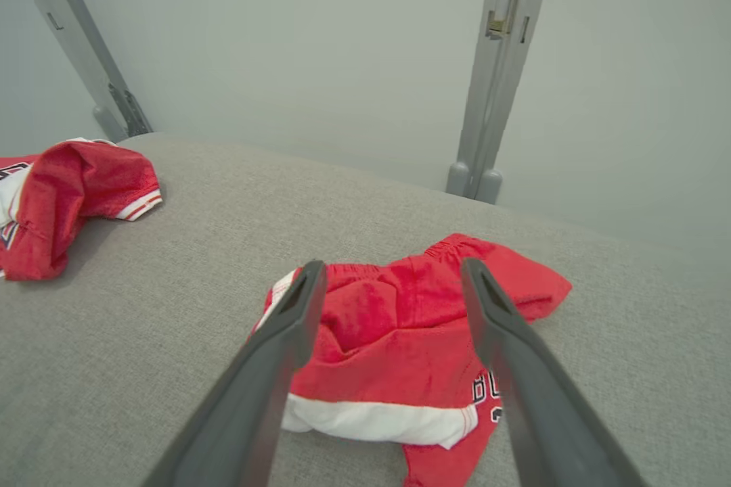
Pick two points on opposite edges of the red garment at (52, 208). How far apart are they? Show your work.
True size ≈ 11.3 cm
Edges: (43, 153), (63, 270)
Size in the image = sqrt((63 - 43)^2 + (270 - 153)^2) = 119 px
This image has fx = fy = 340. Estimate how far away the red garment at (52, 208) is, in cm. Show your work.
Depth = focal length * true size / size in the image = 340 * 11.3 / 119 = 32.3 cm
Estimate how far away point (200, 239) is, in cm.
35.3
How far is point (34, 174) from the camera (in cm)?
29.1
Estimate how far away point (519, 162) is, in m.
0.632
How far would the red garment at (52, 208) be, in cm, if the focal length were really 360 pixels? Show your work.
Depth = focal length * true size / size in the image = 360 * 11.3 / 119 = 34.2 cm
